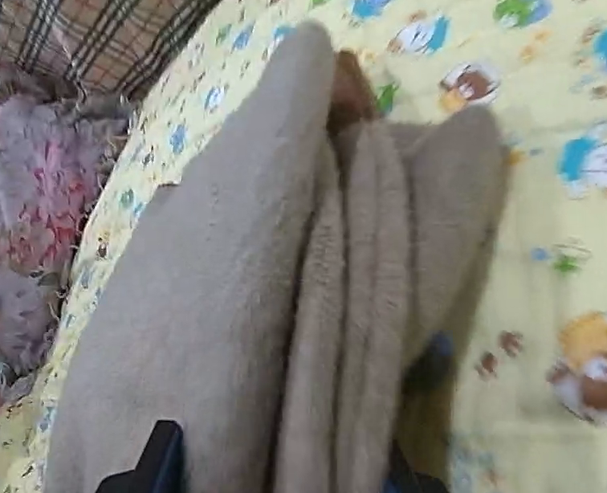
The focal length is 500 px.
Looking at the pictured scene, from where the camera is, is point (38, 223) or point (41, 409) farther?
point (38, 223)

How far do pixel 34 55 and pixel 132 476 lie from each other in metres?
0.675

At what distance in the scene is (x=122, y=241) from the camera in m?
0.469

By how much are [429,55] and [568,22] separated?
0.072m

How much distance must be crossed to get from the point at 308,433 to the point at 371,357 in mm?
24

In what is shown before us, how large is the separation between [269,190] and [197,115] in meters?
0.304

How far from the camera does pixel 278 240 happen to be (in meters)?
0.130

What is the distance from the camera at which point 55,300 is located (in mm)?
565

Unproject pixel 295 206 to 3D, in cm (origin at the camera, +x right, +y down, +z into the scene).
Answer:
(-0.2, -1.1, 13.5)

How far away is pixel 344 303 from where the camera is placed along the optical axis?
0.401 ft

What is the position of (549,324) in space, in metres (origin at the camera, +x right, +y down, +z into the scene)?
(0.073, 0.021, 0.132)

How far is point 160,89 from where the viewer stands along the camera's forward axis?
0.553 metres

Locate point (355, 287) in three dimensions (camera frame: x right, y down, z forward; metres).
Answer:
(0.013, 0.010, 0.124)

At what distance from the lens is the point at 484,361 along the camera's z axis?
14.2 cm

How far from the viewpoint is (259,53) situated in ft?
1.185

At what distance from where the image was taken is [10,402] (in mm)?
531

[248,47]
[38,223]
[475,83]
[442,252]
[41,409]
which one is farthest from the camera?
[38,223]

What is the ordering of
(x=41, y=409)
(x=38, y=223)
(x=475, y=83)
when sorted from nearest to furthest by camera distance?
(x=475, y=83) < (x=41, y=409) < (x=38, y=223)

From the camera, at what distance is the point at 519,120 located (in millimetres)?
175

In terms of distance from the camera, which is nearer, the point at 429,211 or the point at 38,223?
the point at 429,211

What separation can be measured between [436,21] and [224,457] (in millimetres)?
226

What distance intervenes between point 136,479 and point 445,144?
0.470 feet

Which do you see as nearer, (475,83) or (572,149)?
(572,149)
